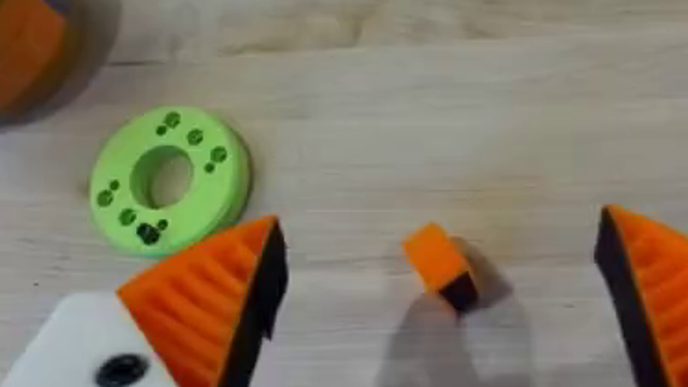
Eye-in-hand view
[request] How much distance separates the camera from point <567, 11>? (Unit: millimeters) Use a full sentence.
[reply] Along the camera's viewing axis, point <567, 11> is 385 millimeters out.
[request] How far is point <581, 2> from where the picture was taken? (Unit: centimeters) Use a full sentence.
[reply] Point <581, 2> sits 38.4 centimeters from the camera.
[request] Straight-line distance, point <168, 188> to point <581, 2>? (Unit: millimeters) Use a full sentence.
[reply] The vector from point <168, 188> to point <581, 2> has a length of 268 millimeters.
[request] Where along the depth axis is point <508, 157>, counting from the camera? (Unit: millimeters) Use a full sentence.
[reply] The range from the camera to point <508, 157> is 370 millimeters.
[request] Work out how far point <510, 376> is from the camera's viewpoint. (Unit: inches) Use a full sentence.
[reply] The camera sees point <510, 376> at a depth of 13.3 inches.
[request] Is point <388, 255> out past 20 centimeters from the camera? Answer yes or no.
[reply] Yes.
